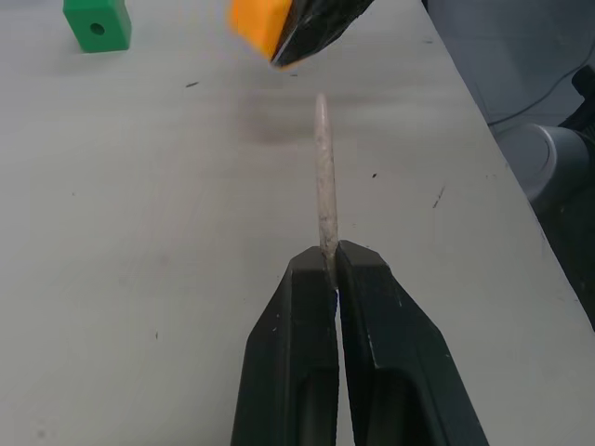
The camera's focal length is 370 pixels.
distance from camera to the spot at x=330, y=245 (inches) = 4
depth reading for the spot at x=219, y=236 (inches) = 6
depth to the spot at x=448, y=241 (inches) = 6
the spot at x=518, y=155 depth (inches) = 14
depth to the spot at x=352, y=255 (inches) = 3
